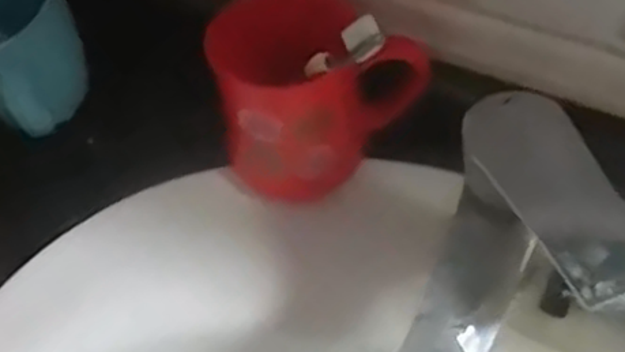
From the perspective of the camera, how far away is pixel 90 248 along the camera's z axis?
55.9 centimetres

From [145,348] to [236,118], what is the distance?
0.148m

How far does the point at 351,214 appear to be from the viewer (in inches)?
21.86

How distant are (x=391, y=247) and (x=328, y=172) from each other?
60 millimetres

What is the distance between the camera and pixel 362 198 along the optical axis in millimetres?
557

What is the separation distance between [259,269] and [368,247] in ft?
0.220

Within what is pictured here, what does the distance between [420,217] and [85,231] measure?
0.205 metres

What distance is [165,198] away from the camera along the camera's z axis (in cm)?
57.1

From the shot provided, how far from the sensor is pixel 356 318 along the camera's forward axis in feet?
1.736

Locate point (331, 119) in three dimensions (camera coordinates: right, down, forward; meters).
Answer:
(0.011, -0.032, 0.522)

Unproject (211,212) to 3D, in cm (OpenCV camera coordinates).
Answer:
(-6.2, 2.2, 56.4)

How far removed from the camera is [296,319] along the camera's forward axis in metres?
0.536

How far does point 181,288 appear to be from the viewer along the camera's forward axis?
551 millimetres

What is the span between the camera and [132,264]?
0.557 metres

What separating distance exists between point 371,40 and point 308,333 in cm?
18.9

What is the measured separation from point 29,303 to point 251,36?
205mm

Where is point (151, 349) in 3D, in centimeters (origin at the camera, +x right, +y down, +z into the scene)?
(-9.5, 10.3, 54.7)

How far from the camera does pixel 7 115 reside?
55.3 cm
